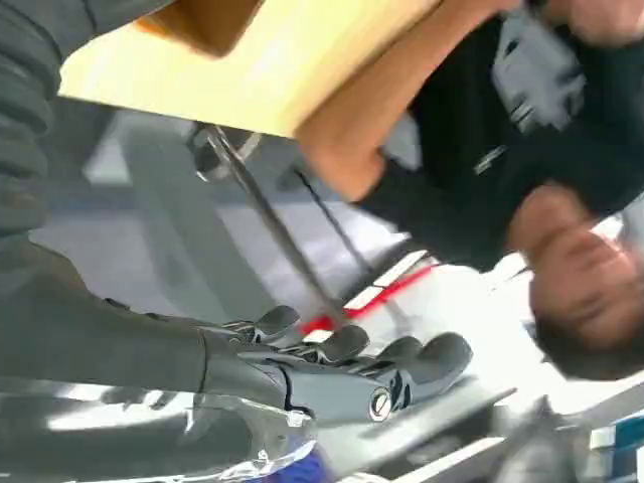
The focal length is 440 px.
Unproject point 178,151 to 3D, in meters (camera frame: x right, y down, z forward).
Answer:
(-0.464, -0.292, 1.424)

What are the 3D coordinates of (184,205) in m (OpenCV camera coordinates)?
(-0.406, -0.106, 1.303)

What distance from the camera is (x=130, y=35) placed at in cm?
34.7

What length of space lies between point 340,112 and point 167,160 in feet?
3.135

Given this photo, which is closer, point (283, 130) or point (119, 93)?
point (119, 93)

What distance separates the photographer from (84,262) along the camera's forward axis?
1.854m

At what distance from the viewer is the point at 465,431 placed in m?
4.316

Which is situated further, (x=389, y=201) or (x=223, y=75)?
(x=389, y=201)

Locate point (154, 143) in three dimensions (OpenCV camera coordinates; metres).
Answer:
(-0.522, -0.306, 1.373)

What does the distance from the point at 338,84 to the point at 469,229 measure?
0.306m

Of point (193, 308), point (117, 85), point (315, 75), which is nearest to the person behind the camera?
point (117, 85)

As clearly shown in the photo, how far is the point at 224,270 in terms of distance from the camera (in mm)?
1254

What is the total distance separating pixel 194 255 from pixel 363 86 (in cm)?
81.6

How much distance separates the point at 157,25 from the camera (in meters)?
0.228

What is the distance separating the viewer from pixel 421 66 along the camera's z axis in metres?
0.537

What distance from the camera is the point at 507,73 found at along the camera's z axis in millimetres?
655

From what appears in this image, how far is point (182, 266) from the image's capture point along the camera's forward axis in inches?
48.69

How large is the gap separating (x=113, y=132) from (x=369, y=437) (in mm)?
4301

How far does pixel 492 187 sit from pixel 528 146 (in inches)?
3.16

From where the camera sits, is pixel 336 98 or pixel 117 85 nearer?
pixel 117 85

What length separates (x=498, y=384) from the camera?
14.078 ft

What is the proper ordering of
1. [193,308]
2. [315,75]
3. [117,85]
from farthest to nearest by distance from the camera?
[193,308]
[315,75]
[117,85]

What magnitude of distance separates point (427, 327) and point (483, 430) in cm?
113.3
